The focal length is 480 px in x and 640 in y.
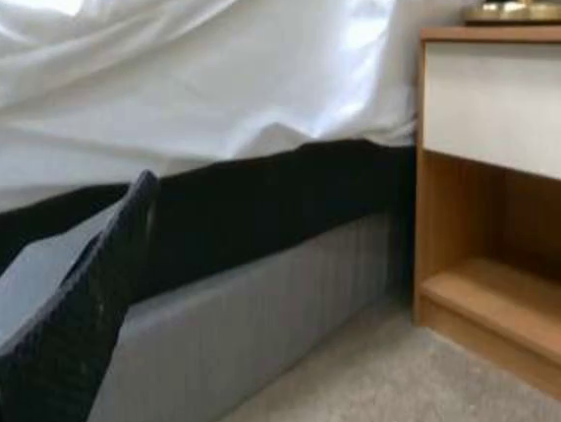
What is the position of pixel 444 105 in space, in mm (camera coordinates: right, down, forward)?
(278, -134, 789)

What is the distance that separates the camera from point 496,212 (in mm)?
1020

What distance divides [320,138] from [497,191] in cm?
50.6

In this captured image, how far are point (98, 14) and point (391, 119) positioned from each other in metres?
0.480

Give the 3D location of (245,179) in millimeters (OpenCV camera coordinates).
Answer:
(-51, -35, 721)

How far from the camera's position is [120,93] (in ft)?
1.844

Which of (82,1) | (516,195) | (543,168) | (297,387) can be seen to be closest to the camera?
(82,1)

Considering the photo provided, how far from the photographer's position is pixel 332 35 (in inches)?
28.87

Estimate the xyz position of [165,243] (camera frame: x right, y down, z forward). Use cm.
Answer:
(-15.6, 3.3, 67.4)

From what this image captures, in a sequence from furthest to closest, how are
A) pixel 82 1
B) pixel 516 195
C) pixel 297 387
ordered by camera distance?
pixel 516 195, pixel 297 387, pixel 82 1

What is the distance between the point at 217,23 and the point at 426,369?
540 millimetres

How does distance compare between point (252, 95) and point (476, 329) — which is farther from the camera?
point (476, 329)

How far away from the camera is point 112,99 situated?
559 mm

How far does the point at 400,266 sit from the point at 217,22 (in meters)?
0.594

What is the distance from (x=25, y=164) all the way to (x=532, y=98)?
2.133ft

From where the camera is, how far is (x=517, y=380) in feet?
2.486

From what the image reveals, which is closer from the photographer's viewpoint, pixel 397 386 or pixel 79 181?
pixel 79 181

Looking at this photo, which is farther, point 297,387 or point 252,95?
point 297,387

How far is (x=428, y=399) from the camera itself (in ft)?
2.443

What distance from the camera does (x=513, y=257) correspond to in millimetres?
968

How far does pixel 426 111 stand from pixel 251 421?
0.487 m

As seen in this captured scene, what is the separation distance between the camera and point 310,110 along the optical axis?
2.358ft

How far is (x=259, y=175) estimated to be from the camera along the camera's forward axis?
2.412ft
